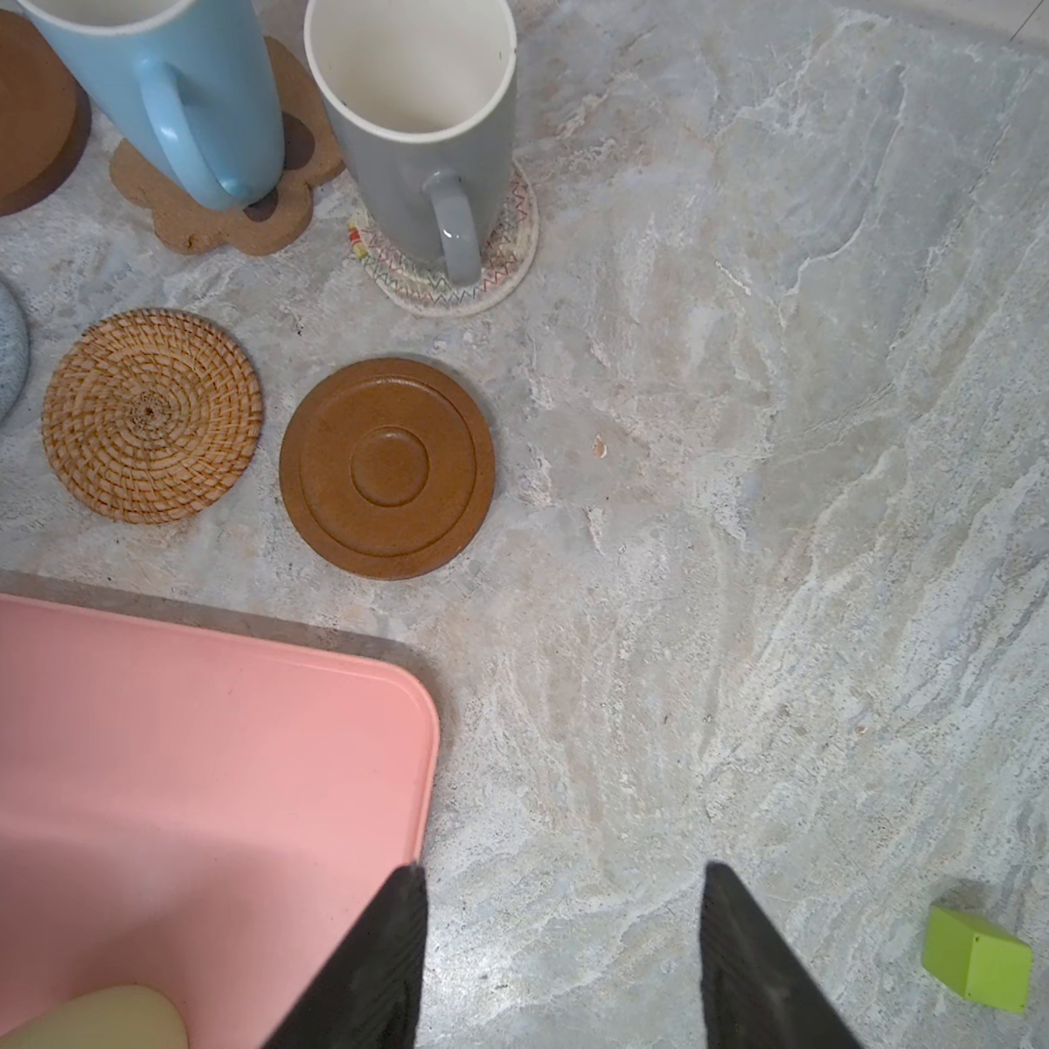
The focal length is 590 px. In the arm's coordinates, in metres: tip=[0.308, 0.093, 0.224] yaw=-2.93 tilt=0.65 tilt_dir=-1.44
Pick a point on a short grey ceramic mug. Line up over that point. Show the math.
Short grey ceramic mug: pixel (407, 38)
Going straight down, the gripper lands at: (517, 749)
Offset right in the picture ≈ -0.052 m
Offset up in the picture ≈ 0.288 m
Picture right, in the arm's axes = (cos(yaw), sin(yaw)) = (cos(-2.93), sin(-2.93)) = (-0.978, -0.210)
Picture up, in the arm's axes = (-sin(yaw), cos(yaw)) = (0.210, -0.978)
Move = offset right × picture right + offset up × picture up = -0.052 × (-0.978, -0.210) + 0.288 × (0.210, -0.978) = (0.111, -0.271) m
Goal = tip + move = (0.308, 0.093) + (0.111, -0.271) = (0.419, -0.178) m
Distance to move = √(0.111² + (-0.271)²) = 0.293 m
Lined up to begin with (within 0.02 m)? 0.293 ≥ 0.02, so no
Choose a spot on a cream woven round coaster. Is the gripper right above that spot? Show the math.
Cream woven round coaster: pixel (151, 402)
Going straight down, the gripper lands at: (517, 749)
Offset right in the picture ≈ -0.190 m
Offset up in the picture ≈ 0.166 m
Picture right, in the arm's axes = (cos(yaw), sin(yaw)) = (cos(-2.93), sin(-2.93)) = (-0.978, -0.210)
Picture up, in the arm's axes = (-sin(yaw), cos(yaw)) = (0.210, -0.978)
Move = offset right × picture right + offset up × picture up = -0.190 × (-0.978, -0.210) + 0.166 × (0.210, -0.978) = (0.221, -0.122) m
Goal = tip + move = (0.308, 0.093) + (0.221, -0.122) = (0.529, -0.029) m
Distance to move = √(0.221² + (-0.122)²) = 0.252 m
Lined up (within 0.02 m)? 0.252 ≥ 0.02, so no
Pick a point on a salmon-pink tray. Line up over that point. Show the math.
Salmon-pink tray: pixel (168, 824)
Going straight down, the gripper lands at: (517, 749)
Offset right in the picture ≈ -0.167 m
Offset up in the picture ≈ -0.031 m
Picture right, in the arm's axes = (cos(yaw), sin(yaw)) = (cos(-2.93), sin(-2.93)) = (-0.978, -0.210)
Picture up, in the arm's axes = (-sin(yaw), cos(yaw)) = (0.210, -0.978)
Move = offset right × picture right + offset up × picture up = -0.167 × (-0.978, -0.210) + (-0.031) × (0.210, -0.978) = (0.157, 0.065) m
Goal = tip + move = (0.308, 0.093) + (0.157, 0.065) = (0.465, 0.158) m
Distance to move = √(0.157² + 0.065²) = 0.170 m
Lined up to begin with (within 0.02 m)? 0.170 ≥ 0.02, so no
